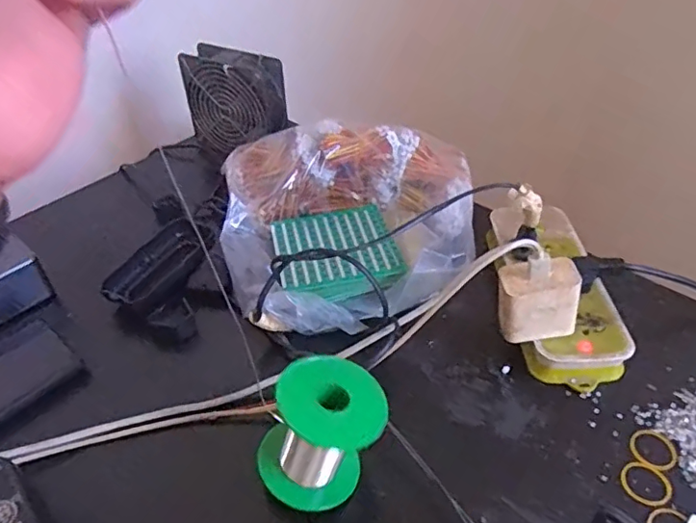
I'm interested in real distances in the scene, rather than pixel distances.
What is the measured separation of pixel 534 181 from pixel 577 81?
0.624ft

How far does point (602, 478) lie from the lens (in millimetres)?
370

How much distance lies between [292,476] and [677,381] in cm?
30.7

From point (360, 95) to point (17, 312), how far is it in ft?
1.969

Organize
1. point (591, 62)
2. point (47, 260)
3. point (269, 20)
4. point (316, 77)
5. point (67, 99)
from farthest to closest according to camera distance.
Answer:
point (591, 62) → point (316, 77) → point (269, 20) → point (47, 260) → point (67, 99)

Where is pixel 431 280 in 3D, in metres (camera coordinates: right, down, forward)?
(0.070, 0.016, 0.451)

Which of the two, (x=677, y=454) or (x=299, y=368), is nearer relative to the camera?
(x=299, y=368)

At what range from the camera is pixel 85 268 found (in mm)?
628

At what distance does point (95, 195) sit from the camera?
0.625 meters

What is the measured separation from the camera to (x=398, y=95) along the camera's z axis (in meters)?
0.921

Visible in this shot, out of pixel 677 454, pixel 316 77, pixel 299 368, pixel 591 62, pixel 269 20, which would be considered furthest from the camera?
pixel 591 62

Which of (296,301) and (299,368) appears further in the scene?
(296,301)

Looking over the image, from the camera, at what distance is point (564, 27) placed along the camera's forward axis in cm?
93.9

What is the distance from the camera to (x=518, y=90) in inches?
38.51

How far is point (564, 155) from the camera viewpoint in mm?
1021

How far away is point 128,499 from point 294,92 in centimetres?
60.2

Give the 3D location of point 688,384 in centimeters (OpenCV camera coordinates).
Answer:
(26.7, 9.7, 42.1)

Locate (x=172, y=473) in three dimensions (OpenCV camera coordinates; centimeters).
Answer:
(-11.9, 14.4, 36.8)

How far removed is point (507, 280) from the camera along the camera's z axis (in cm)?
39.8

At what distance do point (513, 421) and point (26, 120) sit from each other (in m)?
0.366

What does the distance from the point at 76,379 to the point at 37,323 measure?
0.290 feet

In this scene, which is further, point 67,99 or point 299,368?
point 299,368

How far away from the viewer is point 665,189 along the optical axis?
0.961m
